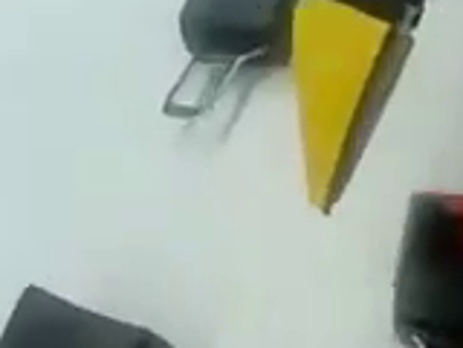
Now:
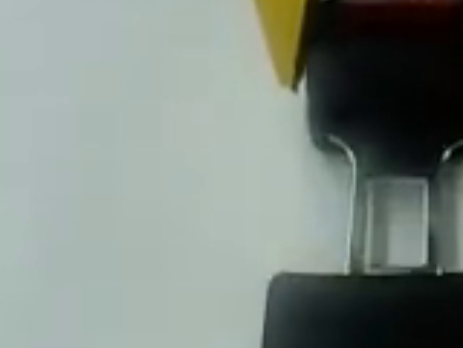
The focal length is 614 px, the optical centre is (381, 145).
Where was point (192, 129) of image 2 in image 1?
[47, 159]
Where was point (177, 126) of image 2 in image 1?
[39, 155]
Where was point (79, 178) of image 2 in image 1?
out of view
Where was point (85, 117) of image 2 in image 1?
out of view
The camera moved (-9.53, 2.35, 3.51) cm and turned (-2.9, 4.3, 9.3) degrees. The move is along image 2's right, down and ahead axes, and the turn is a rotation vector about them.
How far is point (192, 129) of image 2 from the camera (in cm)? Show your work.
Same point in image 1: (47, 159)
Lens distortion: too large to triangulate
Estimated depth ≈ 18.3 cm
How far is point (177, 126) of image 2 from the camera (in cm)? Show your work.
Same point in image 1: (39, 155)
Lens distortion: too large to triangulate
Estimated depth ≈ 18.4 cm
